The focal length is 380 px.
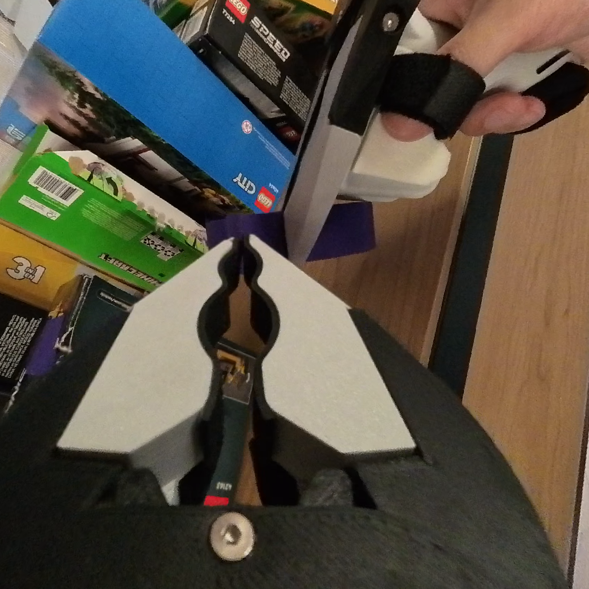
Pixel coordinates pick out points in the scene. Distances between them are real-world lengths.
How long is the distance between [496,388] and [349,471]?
0.822ft

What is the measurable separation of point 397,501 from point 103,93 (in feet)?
0.917

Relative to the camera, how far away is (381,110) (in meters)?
0.157

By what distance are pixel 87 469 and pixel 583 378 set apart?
336 mm

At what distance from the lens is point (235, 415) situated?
25.8 cm

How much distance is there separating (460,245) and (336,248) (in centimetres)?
10.1

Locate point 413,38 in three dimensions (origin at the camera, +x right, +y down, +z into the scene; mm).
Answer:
(48, -107, 159)

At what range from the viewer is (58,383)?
0.072 meters

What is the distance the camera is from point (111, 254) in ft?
1.059

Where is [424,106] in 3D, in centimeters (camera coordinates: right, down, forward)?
(4.8, -7.1, 14.6)

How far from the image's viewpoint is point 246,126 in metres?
0.320

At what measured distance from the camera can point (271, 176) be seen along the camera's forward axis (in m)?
0.349

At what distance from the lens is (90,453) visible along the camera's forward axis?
0.203 feet

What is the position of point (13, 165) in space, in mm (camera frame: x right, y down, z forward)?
(-239, -109, 285)

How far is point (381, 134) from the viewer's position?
6.25 inches

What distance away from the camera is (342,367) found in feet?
0.272

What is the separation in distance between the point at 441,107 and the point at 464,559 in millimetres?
142
